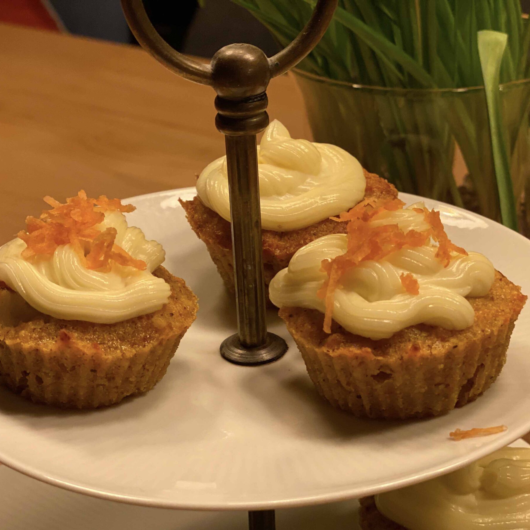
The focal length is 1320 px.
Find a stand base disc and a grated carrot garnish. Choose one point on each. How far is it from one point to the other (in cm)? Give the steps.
Stand base disc: pixel (253, 353), depth: about 40.4 cm
Grated carrot garnish: pixel (379, 245), depth: about 37.8 cm
Gap in the image plane: about 4.8 cm
Depth gap = 40.4 - 37.8 = 2.6 cm
Total distance = sqrt(gap in the image plane^2 + depth gap^2) = sqrt(4.8^2 + 2.6^2) = 5.5 cm
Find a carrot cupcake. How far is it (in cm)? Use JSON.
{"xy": [396, 314], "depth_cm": 37.0}
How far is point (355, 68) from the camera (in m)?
0.53
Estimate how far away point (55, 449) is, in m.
0.36
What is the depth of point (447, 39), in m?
0.52
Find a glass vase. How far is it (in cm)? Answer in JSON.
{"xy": [444, 138], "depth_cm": 51.3}
